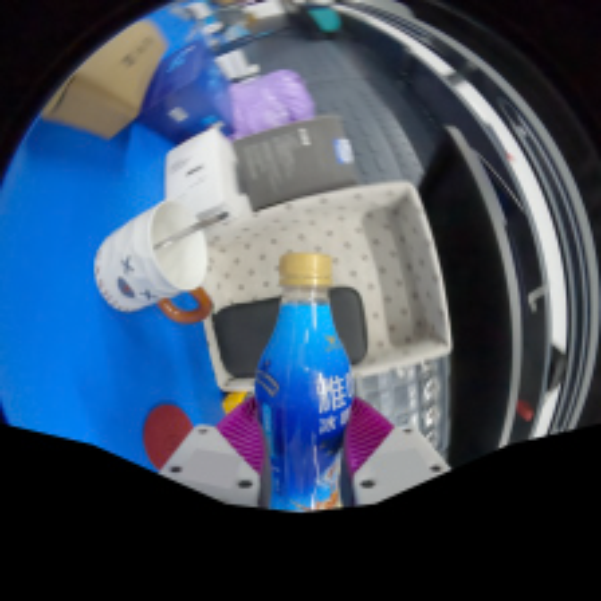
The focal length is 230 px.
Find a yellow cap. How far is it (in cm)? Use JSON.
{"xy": [296, 266], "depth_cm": 10.7}
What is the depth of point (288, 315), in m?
0.109
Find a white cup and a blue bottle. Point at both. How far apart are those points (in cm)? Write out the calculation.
White cup: pixel (130, 275), depth ≈ 14.3 cm
Blue bottle: pixel (304, 385), depth ≈ 9.7 cm
Gap across the image ≈ 14.4 cm
Depth gap = 14.3 - 9.7 = 4.6 cm
Total distance = √(gap across the image² + depth gap²) = √(14.4² + 4.6²) = 15.1 cm
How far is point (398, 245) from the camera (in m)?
0.353
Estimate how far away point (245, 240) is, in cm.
37.9
